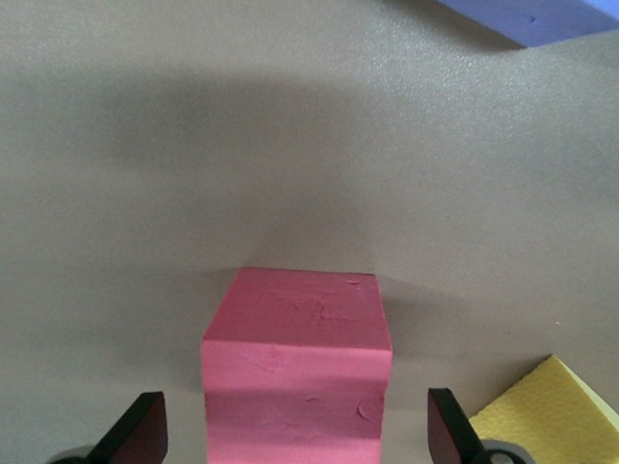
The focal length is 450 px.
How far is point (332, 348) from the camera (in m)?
0.139
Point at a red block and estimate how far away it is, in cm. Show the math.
Position in the image: (299, 393)
Edges: (202, 376), (387, 386)
Span in pixels = √((387 − 202)² + (386 − 376)²) = 185 px
Physical span ≈ 5.9 cm
Depth = focal length × physical span ÷ span in pixels = 450 × 5.9 ÷ 185 = 14.4 cm
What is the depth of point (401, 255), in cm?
18.9
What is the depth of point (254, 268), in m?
0.192
